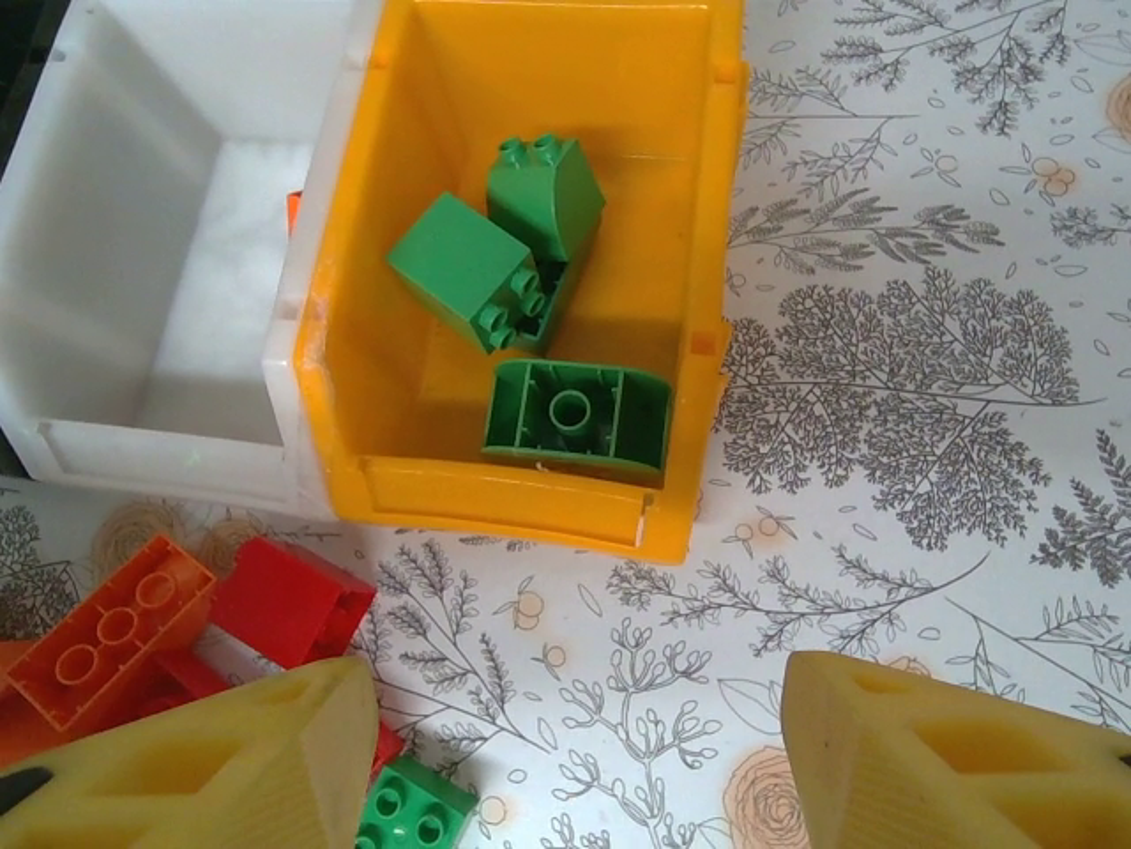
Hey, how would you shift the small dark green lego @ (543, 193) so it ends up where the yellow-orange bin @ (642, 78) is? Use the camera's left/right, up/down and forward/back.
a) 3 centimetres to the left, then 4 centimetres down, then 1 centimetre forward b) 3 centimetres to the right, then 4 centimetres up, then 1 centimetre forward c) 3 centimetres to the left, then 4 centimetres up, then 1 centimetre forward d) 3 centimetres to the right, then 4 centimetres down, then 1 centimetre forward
b
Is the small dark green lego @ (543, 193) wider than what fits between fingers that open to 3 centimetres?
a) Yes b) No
a
